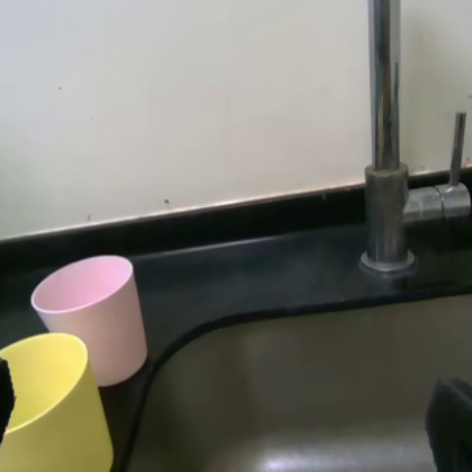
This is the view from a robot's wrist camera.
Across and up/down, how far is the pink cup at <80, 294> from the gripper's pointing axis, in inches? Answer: left: 4.8 inches, down: 5.3 inches
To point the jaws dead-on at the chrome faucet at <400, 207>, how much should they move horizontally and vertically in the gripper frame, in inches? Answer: right: 6.3 inches, down: 3.3 inches
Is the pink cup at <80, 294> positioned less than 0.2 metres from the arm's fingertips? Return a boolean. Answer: false
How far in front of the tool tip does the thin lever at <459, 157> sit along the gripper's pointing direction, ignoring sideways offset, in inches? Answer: 12.1 inches
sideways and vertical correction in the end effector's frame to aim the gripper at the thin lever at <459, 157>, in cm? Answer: right: 21.0 centimetres, down: 4.0 centimetres
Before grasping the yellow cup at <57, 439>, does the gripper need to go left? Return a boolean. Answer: true
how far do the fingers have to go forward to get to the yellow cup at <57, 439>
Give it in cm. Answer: 7.5 centimetres
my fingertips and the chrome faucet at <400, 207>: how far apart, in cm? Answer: 34.5 centimetres
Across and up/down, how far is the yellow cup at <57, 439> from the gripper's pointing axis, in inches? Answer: left: 3.4 inches, down: 4.7 inches
